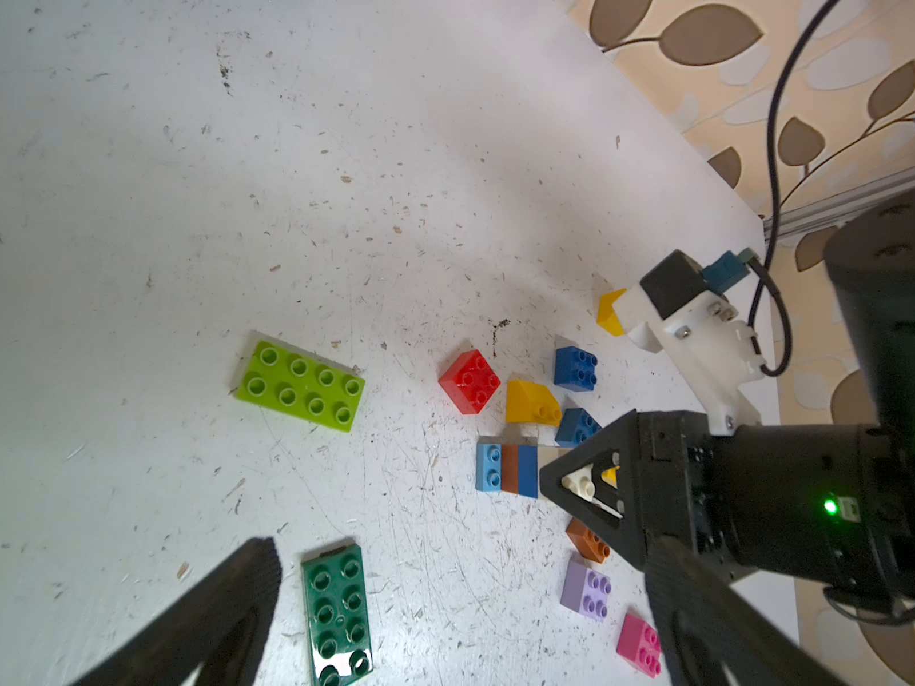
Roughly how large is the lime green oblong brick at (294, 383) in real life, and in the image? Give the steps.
Physical size: about 6.2 cm
Edge pixels: (247, 368), (358, 405)
Apparent size = sqrt((358 - 247)^2 + (405 - 368)^2) = 117 px
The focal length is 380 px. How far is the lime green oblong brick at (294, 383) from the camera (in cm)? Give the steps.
Depth = focal length * physical size / apparent size = 380 * 6.2 / 117 = 20.1 cm
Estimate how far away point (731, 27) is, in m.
0.462
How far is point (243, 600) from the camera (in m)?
0.080
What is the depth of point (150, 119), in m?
0.203
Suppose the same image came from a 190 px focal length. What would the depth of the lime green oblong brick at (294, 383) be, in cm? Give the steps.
Depth = focal length * physical size / apparent size = 190 * 6.2 / 117 = 10.1 cm
